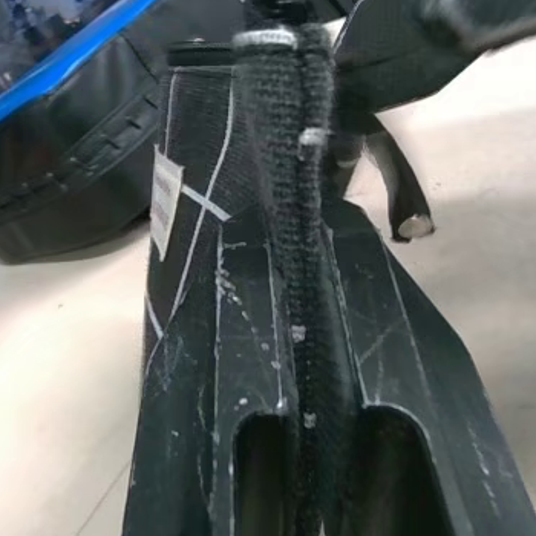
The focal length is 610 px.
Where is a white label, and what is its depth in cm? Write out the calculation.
Pixel: (166, 181)
Endpoints: (161, 257), (169, 160)
Apparent size = sqrt((169 - 161)^2 + (257 - 160)^2) = 97 px
Real size ≈ 2.2 cm
Depth = focal length * real size / apparent size = 610 * 2.2 / 97 = 13.8 cm
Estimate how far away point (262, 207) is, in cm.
7.6
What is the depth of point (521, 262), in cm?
22.8
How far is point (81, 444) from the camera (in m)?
0.256
